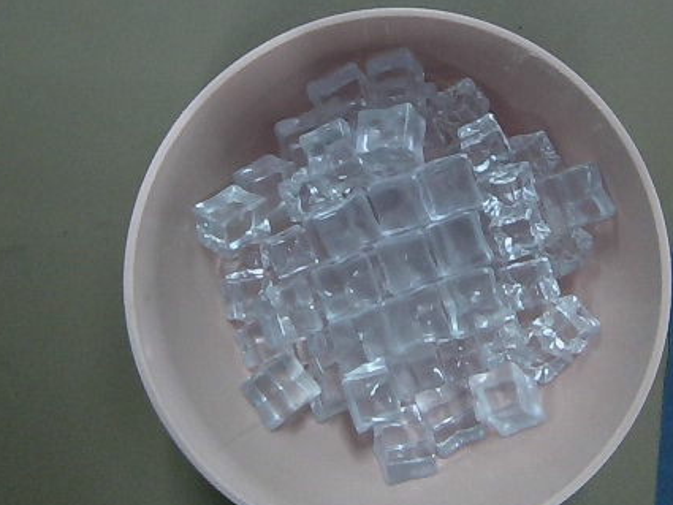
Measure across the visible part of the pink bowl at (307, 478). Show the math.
Physical size ≈ 20.2 cm
Opposite edges: (124, 280), (669, 280)
Apparent size = 669 − 124 = 545 px
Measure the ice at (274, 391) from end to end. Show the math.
Physical size ≈ 2.5 cm
Opposite edges: (255, 407), (303, 370)
Apparent size = √((303 − 255)² + (407 − 370)²) = 61 px
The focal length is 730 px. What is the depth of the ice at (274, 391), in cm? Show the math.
Depth = focal length × physical size / apparent size = 730 × 2.5 / 61 = 29.9 cm
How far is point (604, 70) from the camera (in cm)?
36.9
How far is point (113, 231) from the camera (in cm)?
36.9
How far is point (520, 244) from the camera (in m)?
0.313
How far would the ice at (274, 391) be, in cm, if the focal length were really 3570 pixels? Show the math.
Depth = focal length × physical size / apparent size = 3570 × 2.5 / 61 = 146.3 cm
